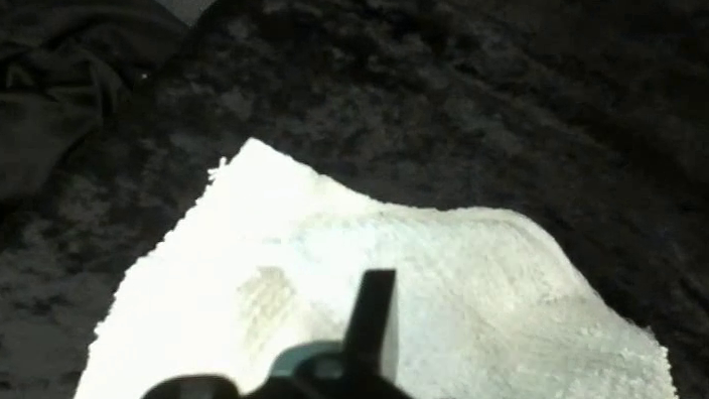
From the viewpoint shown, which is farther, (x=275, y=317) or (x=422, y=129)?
(x=422, y=129)

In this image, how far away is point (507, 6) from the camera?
210mm

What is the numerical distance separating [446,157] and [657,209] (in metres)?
0.065

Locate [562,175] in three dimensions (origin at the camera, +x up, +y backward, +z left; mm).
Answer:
(7, -214, -62)

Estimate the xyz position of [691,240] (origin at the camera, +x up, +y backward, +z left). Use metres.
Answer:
(-0.012, -0.210, -0.101)

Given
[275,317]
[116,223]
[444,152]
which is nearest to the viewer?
[275,317]

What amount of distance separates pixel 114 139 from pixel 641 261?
0.164m

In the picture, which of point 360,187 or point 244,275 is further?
point 360,187

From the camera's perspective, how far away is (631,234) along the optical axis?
213 millimetres

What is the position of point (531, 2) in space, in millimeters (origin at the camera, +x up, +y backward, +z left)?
(57, -208, -51)

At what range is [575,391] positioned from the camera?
0.597ft

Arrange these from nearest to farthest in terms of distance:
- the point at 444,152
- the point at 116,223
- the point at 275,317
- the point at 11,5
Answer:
1. the point at 275,317
2. the point at 444,152
3. the point at 116,223
4. the point at 11,5

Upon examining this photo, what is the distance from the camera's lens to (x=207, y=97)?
0.756 feet

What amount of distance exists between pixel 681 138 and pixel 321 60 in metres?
0.108

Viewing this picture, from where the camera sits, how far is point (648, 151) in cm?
20.8

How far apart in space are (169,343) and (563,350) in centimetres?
10.5

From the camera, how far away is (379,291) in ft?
0.476

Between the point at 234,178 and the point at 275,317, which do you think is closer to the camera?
the point at 275,317

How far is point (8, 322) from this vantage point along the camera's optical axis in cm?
25.6

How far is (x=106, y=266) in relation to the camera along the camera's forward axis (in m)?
0.246

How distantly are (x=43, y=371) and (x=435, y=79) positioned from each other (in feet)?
0.520

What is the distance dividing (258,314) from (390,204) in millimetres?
53

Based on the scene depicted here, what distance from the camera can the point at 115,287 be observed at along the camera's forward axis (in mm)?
247
